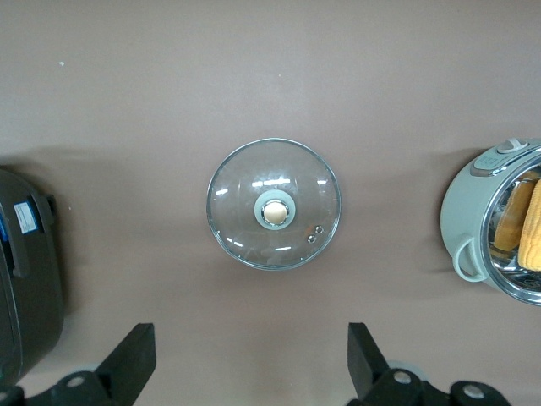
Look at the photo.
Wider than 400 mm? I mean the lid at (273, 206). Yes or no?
No
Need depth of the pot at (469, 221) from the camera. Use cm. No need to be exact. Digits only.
49
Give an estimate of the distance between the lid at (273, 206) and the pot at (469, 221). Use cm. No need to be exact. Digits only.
30
